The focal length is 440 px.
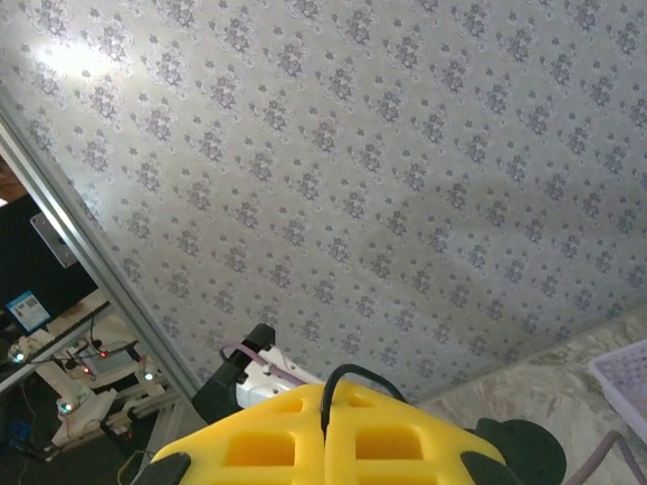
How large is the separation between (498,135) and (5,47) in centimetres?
78.5

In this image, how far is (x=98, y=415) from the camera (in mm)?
1275

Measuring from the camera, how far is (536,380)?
802 mm

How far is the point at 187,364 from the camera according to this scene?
0.847m

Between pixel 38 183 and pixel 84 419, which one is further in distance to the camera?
pixel 84 419

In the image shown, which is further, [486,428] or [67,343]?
[67,343]

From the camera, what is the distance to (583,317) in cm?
90.1

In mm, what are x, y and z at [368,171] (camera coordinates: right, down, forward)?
(76, -121, 747)

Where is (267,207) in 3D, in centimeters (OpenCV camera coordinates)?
(-9.6, -6.1, 75.1)

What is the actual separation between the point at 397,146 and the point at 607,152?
1.267 feet

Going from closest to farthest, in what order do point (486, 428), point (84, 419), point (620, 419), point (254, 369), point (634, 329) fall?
point (486, 428) < point (254, 369) < point (620, 419) < point (634, 329) < point (84, 419)

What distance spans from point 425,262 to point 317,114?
0.335 m

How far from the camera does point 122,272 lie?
767mm

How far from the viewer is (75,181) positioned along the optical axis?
0.705 m

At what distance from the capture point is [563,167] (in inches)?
30.69

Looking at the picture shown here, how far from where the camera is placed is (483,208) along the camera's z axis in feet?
2.599

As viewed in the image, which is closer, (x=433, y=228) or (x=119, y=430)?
(x=433, y=228)

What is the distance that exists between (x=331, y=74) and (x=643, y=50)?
0.523 meters

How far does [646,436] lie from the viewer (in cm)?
59.4

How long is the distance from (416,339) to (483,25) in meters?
0.575

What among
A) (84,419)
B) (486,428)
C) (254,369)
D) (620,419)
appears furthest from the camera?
(84,419)

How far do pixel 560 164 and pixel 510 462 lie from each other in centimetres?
60.5

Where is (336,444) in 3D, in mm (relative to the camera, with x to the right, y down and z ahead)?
(2, 31, 67)
